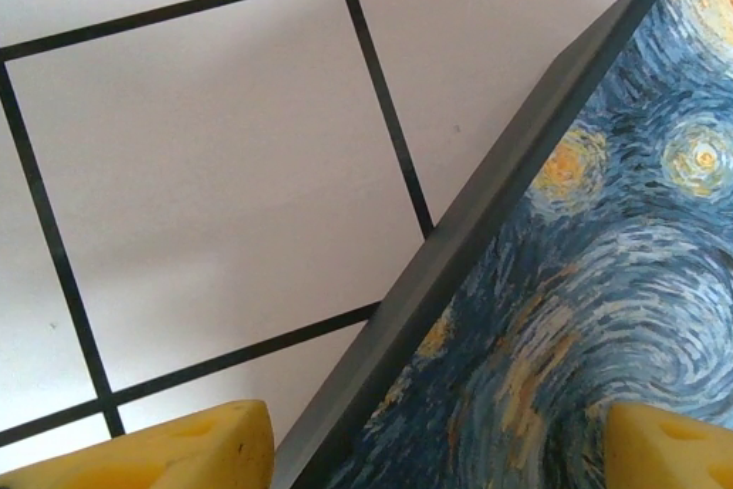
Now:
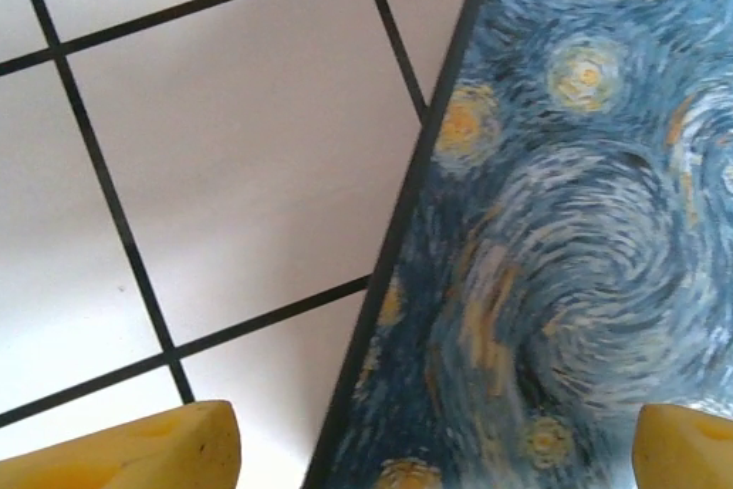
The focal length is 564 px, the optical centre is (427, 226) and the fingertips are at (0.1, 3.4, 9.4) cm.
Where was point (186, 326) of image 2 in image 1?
[128, 368]
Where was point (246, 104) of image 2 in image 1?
[213, 122]
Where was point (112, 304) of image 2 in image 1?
[39, 343]
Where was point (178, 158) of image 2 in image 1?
[129, 178]
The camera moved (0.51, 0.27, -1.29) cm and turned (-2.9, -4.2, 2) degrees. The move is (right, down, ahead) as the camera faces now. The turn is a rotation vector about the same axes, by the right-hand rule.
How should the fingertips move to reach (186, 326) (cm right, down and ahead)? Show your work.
Match in image 1: (128, 368)
Lens distortion: small
Without the rotation = (128, 368) rotated by (2.9, 4.2, -2) degrees = (186, 343)
Disparity in y = 343 - 326 = 17 px
Pixels from centre = 343 - 226 = 117 px
Depth = (focal length · move down - pixels from centre · move ahead) / disparity = (564 · 0.27 - 117 · (-1.29)) / 17 = (152.28 - (-150.93)) / 17 = 303.21 / 17 = 17.8 cm
Right of the camera = (x - centre x) · depth / focal length = (186 - 427) · 17.8 / 564 = -7.6 cm
Down from the camera = (y - centre y) · depth / focal length = (326 - 226) · 17.8 / 564 = 3.2 cm
From the fingertips = (right, down, depth) - fingertips = (-7.6, 3.2, 17.8) - (0.1, 3.4, 9.4) = (-7.7, -0.2, 8.4) cm
Is that point where the fingertips would close? no
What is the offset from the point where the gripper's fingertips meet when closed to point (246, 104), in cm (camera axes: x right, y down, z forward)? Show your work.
Match in image 1: (213, 122)
Lens distortion: small
Without the rotation = (213, 122) rotated by (2.9, 4.2, -2) degrees = (253, 102)
Disparity in x = 253 - 246 = 7 px, too small to triangulate
Depth ≈ 17.4 cm
Right of the camera = (x - centre x) · depth / focal length = (246 - 427) · 17.4 / 564 = -5.6 cm
Down from the camera = (y - centre y) · depth / focal length = (104 - 226) · 17.4 / 564 = -3.8 cm
From the fingertips = (right, down, depth) - fingertips = (-5.6, -3.8, 17.4) - (0.1, 3.4, 9.4) = (-5.7, -7.2, 8.0) cm
Is that point where the fingertips would close? no
